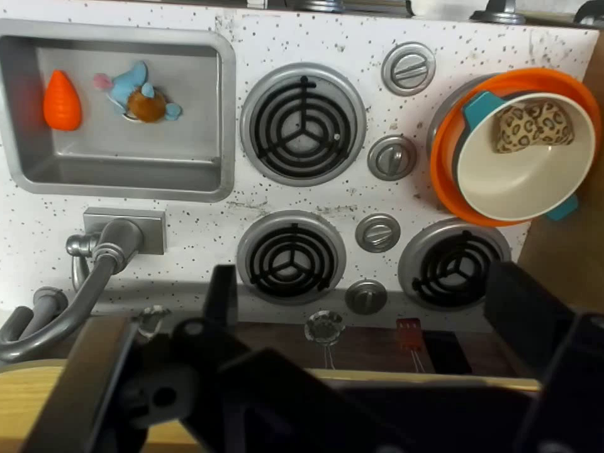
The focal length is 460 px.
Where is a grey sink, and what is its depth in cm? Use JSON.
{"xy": [228, 114], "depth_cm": 49.5}
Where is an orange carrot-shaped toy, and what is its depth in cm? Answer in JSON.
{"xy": [62, 104], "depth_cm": 54.0}
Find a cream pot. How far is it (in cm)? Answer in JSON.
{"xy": [518, 182], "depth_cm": 48.9}
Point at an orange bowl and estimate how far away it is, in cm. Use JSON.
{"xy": [446, 176], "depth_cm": 46.4}
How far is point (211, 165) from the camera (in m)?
0.569
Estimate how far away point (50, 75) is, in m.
0.537
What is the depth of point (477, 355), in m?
0.581
